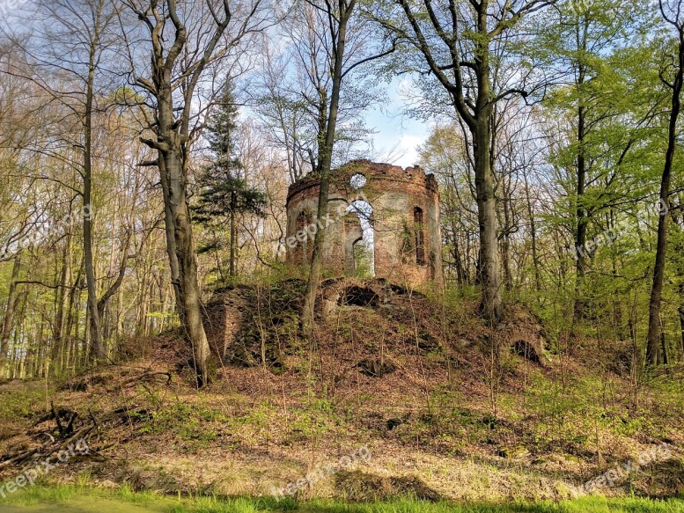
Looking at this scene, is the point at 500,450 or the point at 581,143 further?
the point at 581,143

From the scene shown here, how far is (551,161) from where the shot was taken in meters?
16.4

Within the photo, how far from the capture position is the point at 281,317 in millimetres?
12739

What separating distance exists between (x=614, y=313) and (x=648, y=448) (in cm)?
297

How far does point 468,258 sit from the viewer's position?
23842 millimetres

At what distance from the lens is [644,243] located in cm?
1449

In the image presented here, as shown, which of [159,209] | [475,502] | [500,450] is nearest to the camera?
[475,502]

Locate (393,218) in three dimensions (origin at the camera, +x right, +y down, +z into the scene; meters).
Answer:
(2.08, -1.52, 19.26)

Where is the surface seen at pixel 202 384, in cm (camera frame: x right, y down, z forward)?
(-299, 273, 1027)

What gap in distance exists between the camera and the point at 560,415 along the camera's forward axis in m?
7.43

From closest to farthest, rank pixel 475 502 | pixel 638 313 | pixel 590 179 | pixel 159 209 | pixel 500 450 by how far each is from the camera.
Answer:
pixel 475 502 < pixel 500 450 < pixel 638 313 < pixel 590 179 < pixel 159 209

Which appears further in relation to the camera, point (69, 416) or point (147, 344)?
point (147, 344)

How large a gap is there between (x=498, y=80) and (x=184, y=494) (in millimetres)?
17656

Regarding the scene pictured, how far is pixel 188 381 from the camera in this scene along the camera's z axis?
34.6 ft

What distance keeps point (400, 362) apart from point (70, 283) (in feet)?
49.1

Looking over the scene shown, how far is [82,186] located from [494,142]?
16876 millimetres

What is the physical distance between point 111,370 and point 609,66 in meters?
15.8

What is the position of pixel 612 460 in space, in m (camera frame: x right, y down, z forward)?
(3.67, 2.78, 6.52)

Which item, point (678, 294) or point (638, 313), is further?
point (678, 294)

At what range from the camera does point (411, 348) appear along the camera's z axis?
39.4 ft

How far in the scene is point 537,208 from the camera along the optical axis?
2369 cm

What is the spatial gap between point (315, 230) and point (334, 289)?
2.39 meters

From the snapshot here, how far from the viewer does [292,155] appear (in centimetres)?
2509
